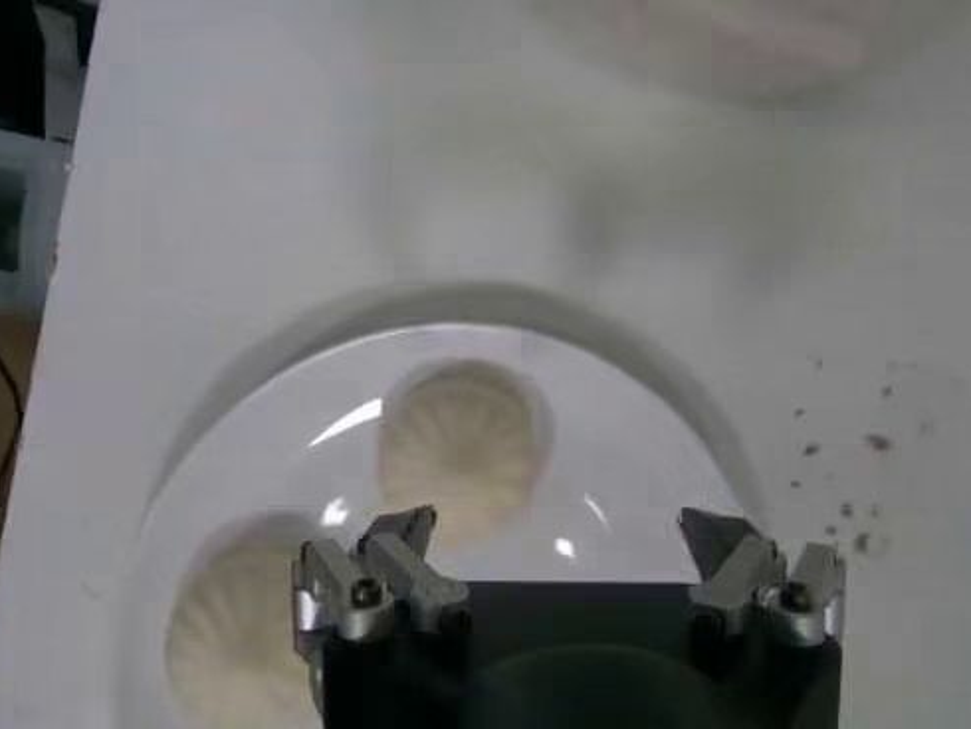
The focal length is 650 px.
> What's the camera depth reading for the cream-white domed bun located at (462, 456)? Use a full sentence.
The cream-white domed bun located at (462, 456) appears at a camera distance of 30.8 cm.
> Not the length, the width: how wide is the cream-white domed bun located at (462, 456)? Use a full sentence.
The estimated width of the cream-white domed bun located at (462, 456) is 7.8 cm.
